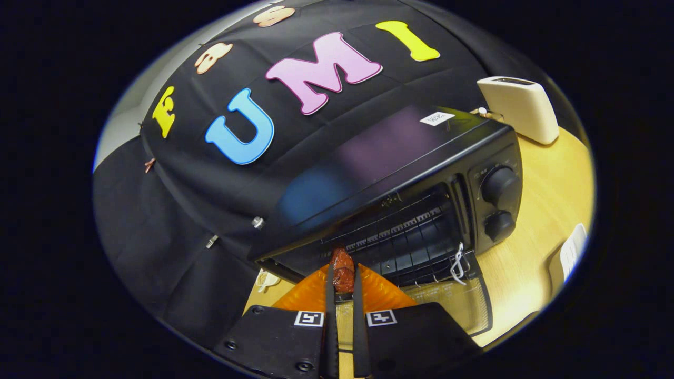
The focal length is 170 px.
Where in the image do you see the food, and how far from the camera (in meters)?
(342, 269), 0.118 meters

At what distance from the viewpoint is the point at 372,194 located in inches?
4.96

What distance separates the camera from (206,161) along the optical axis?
62.8 centimetres

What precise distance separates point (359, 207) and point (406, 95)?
0.59 m

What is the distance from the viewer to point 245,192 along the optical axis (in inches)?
28.70

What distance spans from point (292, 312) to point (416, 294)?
0.21m

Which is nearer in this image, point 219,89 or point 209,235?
point 219,89

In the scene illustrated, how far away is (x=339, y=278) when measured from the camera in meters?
0.11

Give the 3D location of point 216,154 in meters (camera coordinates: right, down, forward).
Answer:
(-0.575, -0.221, 0.616)

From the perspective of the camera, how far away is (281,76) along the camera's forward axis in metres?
0.45

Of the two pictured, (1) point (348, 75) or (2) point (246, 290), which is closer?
(1) point (348, 75)

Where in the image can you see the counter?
(532, 252)

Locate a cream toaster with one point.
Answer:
[521,108]

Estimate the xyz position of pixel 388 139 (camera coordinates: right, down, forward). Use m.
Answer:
(0.055, -0.077, 0.189)

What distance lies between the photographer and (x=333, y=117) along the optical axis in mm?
547

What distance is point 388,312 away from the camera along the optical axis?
0.06 meters

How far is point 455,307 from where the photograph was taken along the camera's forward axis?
0.14m

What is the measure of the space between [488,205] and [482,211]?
1.1cm

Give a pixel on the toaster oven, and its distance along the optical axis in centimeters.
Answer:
[400, 173], 12.1 centimeters

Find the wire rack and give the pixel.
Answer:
(400, 247)

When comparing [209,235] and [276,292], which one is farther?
[209,235]

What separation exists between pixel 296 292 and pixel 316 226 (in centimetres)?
7.0
